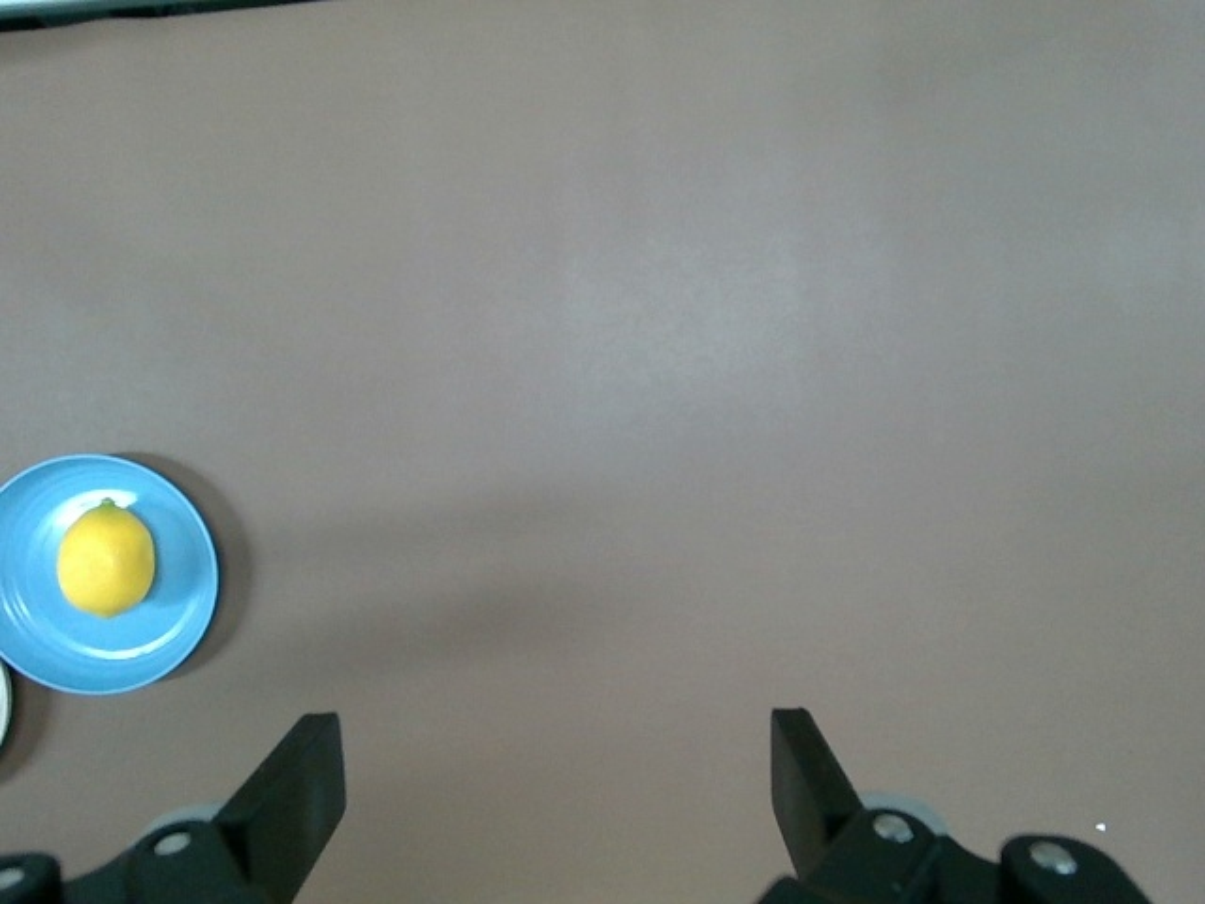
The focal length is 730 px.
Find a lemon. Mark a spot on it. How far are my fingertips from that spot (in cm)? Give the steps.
Where the fingertips would meet: pixel (559, 720), depth ≈ 16.4 cm
Lemon: pixel (106, 562), depth ≈ 55.4 cm
Ahead = object depth - fingertip depth = 55.4 - 16.4 = 39.0 cm
Right of the fingertips ≈ -37.4 cm
Down from the fingertips ≈ 2.3 cm
Distance = √(ahead² + right² + down²) = √(39.0² + (-37.4)² + 2.3²) = 54.1 cm
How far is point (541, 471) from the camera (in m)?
0.62
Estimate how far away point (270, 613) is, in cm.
62.4
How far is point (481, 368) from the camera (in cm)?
61.4
